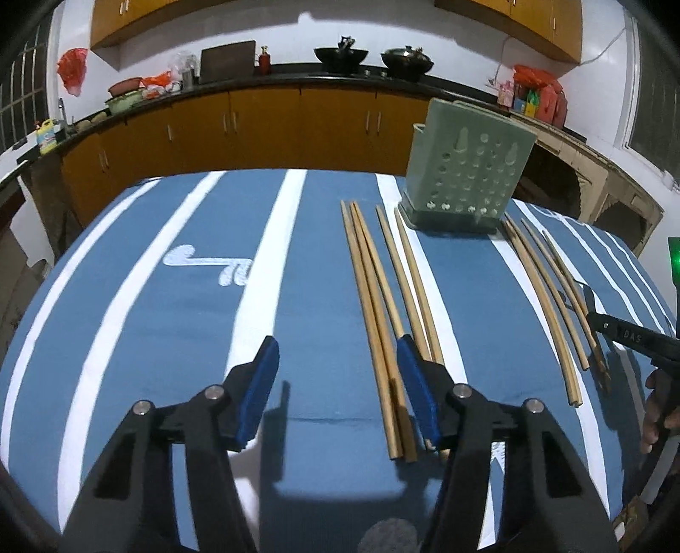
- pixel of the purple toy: no purple toy in view
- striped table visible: true
